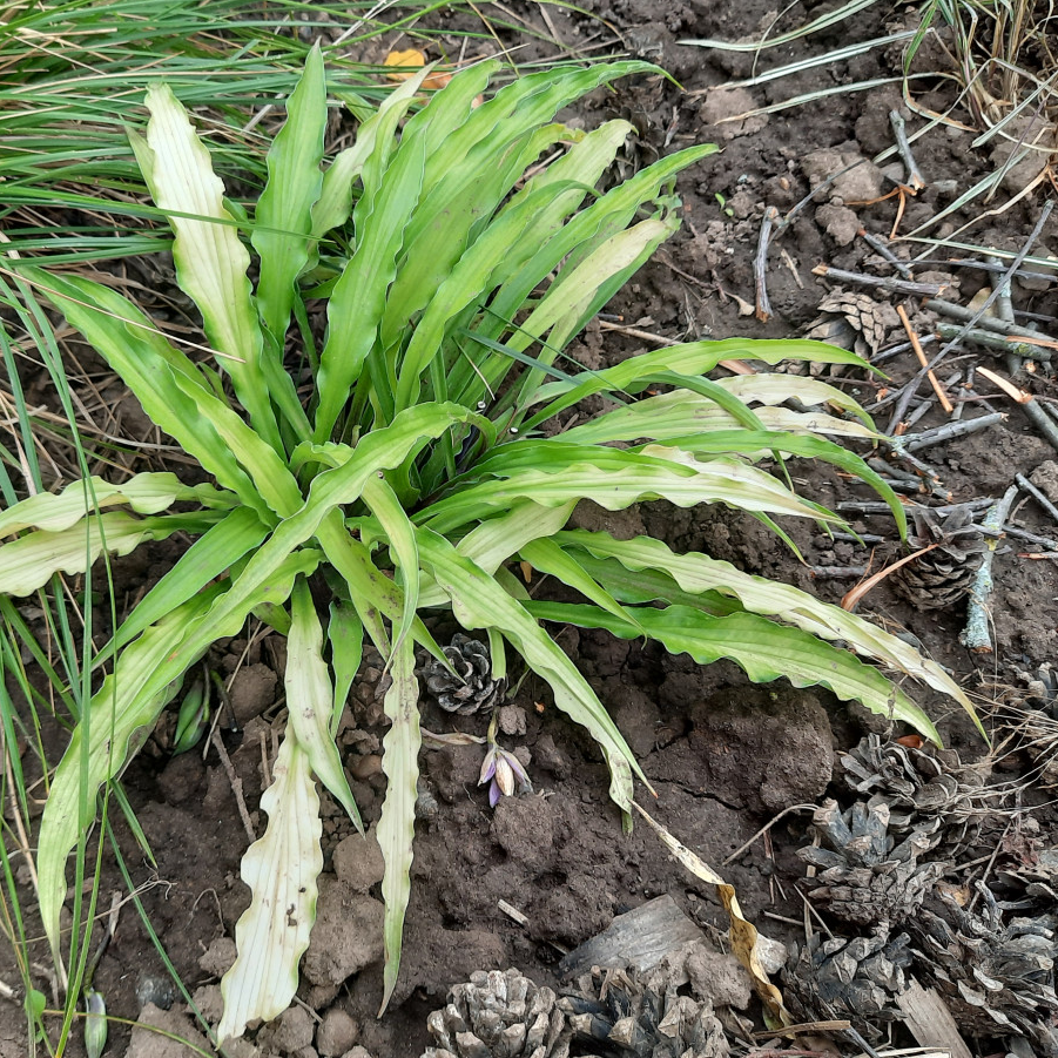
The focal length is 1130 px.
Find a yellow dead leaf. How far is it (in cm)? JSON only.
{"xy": [735, 922], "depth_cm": 41.5}
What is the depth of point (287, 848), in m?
0.40
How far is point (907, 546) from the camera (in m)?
0.48
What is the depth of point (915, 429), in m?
0.51
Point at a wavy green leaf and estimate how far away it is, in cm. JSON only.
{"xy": [275, 896], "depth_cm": 39.4}
